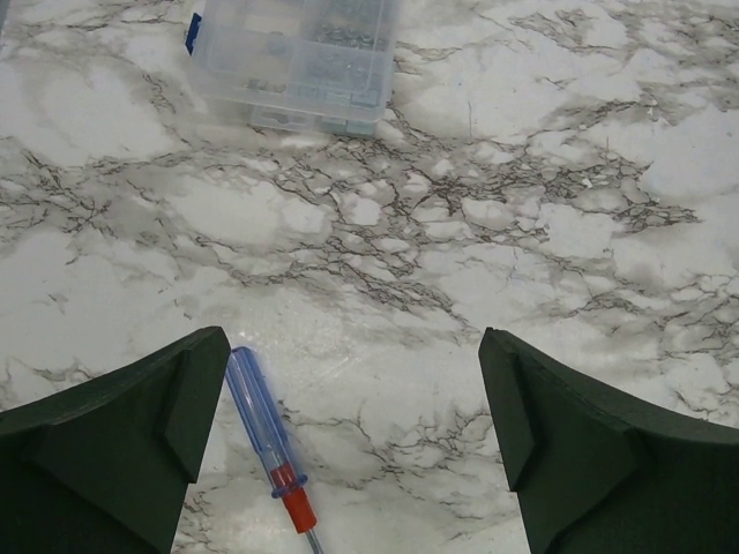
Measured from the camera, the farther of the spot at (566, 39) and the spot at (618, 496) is the spot at (566, 39).
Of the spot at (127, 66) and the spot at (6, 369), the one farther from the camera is the spot at (127, 66).
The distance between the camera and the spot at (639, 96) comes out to 36.3 cm.
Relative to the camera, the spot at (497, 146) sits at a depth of 34.8 cm.
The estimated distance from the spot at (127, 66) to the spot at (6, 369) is 23.7 cm.
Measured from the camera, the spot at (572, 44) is 37.0 cm away.
